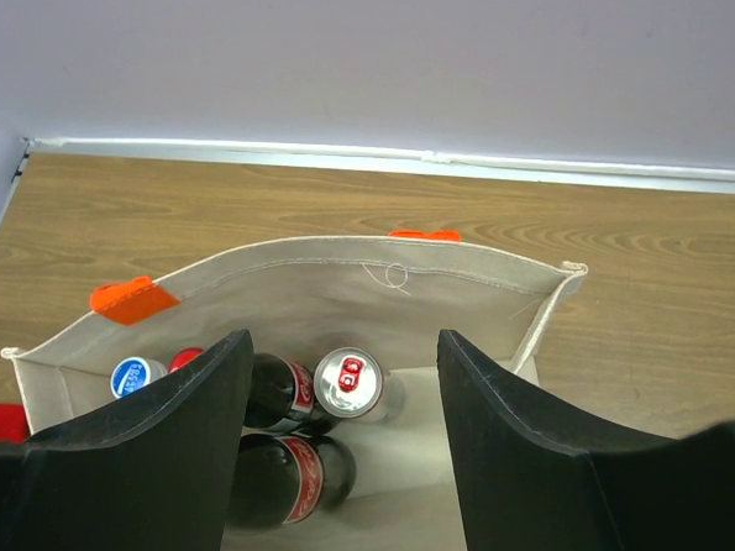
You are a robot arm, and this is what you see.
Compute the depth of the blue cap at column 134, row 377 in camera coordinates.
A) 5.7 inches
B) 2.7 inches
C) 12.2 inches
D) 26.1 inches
C
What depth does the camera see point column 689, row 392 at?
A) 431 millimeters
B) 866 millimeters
A
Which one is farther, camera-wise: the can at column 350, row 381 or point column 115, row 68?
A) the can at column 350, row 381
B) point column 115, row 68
B
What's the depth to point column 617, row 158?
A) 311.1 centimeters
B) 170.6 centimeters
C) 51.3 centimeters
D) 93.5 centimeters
C
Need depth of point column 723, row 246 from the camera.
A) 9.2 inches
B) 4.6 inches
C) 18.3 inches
C
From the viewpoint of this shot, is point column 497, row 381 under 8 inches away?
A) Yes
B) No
A
